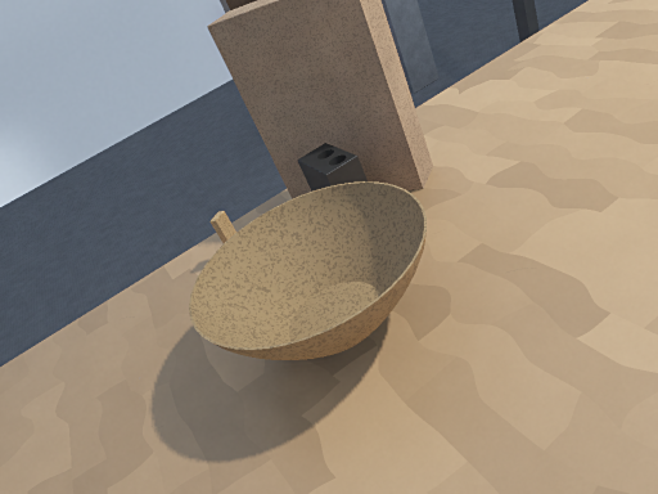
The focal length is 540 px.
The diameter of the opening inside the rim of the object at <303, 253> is 20.0 centimeters.
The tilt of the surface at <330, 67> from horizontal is 90 deg.
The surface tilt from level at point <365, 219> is 53 deg.
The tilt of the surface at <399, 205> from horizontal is 61 deg.
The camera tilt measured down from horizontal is 31 deg.
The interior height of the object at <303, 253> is 7.1 centimeters.
